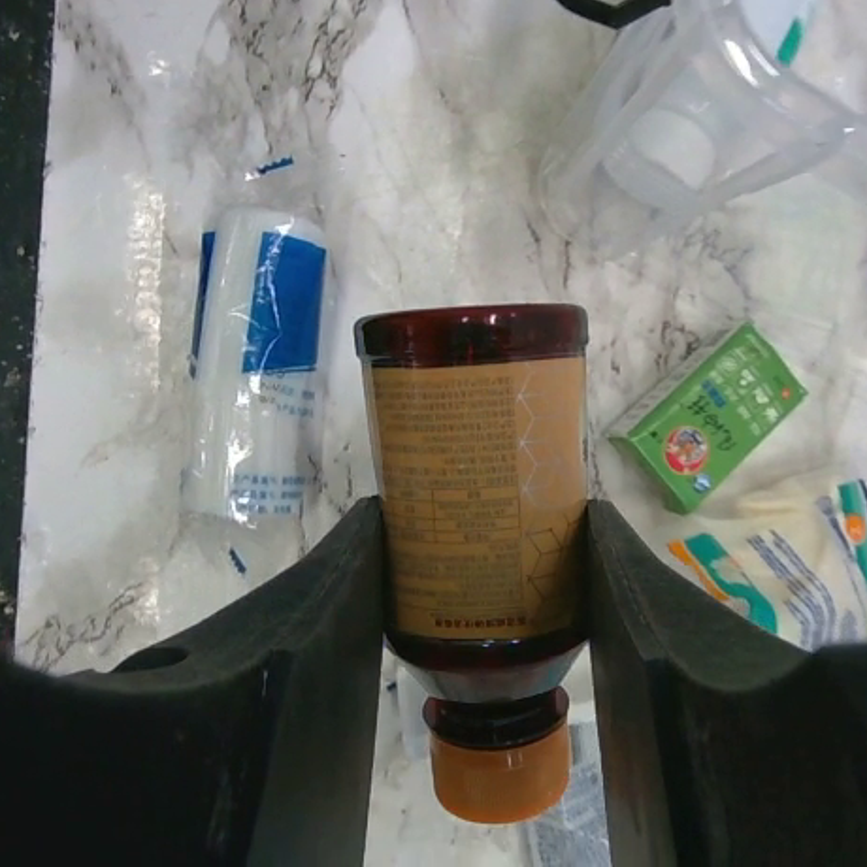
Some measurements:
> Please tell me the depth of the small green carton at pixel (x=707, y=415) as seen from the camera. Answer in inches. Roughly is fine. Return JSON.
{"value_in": 9}
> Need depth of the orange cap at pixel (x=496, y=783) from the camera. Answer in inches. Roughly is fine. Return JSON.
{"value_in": 5}
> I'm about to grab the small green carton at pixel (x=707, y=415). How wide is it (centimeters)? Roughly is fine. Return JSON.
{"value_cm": 3}
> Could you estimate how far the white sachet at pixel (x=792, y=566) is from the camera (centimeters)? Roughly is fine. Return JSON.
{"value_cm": 22}
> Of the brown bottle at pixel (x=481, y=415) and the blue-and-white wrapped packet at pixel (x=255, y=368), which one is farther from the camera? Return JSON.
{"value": "blue-and-white wrapped packet"}
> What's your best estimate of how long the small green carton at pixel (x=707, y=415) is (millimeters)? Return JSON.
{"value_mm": 58}
